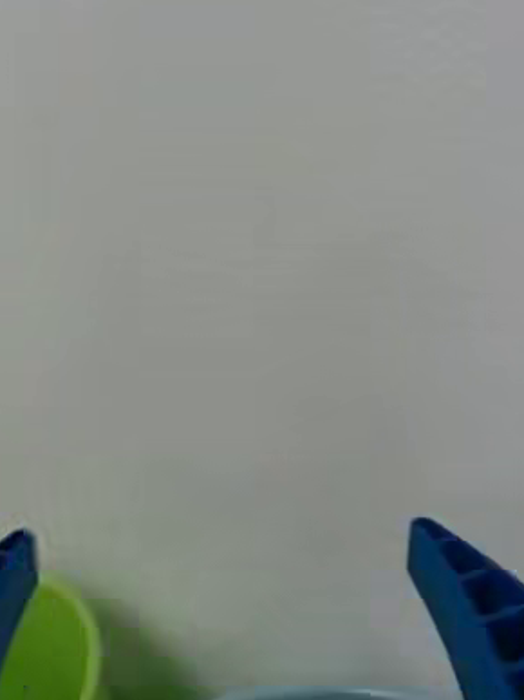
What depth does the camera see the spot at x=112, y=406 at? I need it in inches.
10.7 inches.

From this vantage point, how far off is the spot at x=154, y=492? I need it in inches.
Somewhere near 10.9 inches.

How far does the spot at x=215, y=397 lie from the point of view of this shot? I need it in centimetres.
24.3 centimetres or so.

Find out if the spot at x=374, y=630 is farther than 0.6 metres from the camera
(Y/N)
N.

